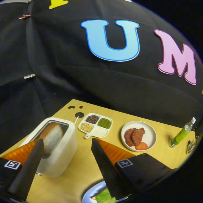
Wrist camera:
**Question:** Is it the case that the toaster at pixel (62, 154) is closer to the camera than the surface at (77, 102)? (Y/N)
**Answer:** Y

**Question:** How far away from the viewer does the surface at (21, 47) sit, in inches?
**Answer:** About 17.5 inches from the camera.

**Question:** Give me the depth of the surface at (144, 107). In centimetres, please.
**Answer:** 59.8 centimetres.

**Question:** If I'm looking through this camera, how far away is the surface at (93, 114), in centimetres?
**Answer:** It's about 54.7 centimetres away.

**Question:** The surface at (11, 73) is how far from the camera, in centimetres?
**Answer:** It's 44.9 centimetres away.

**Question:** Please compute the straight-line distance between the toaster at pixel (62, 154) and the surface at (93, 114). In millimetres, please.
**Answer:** Estimated: 361 millimetres.

